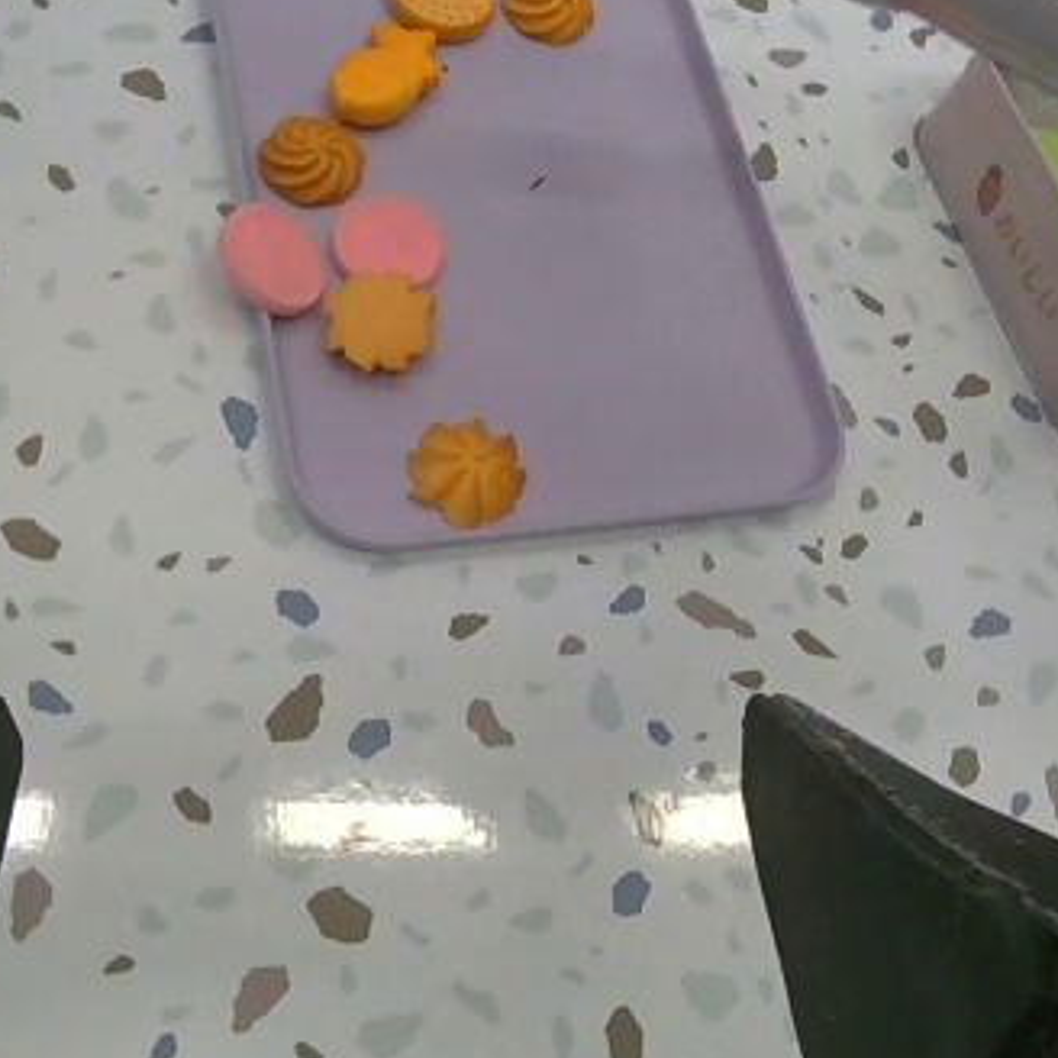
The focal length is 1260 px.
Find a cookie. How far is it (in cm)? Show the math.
Location: (466, 472)
Edges: (417, 448), (518, 499)
Size in the image = √((518 - 417)² + (499 - 448)²) = 113 px
Real size ≈ 4.1 cm
Distance from the camera = focal length · real size / size in the image = 1260 · 4.1 / 113 = 45.7 cm
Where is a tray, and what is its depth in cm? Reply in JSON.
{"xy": [649, 243], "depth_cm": 52.7}
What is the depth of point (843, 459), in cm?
49.3
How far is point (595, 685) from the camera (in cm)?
44.3
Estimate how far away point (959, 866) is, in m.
0.091
